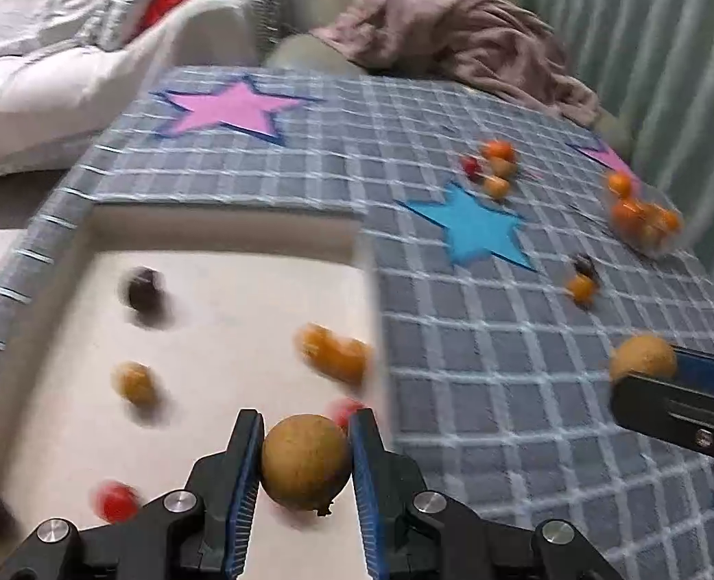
the depth at the surface at column 22, row 349? Give it in cm. A rough figure will do. Just the number.
18
How far off is the surface at column 520, row 81 from whoever took this picture? Give it in cm. A rough figure will do. Just the number.
89
Let me check the distance from the surface at column 520, row 81 to the surface at column 239, row 53. Give it in cm. A rough figure will do. Just the number.
67
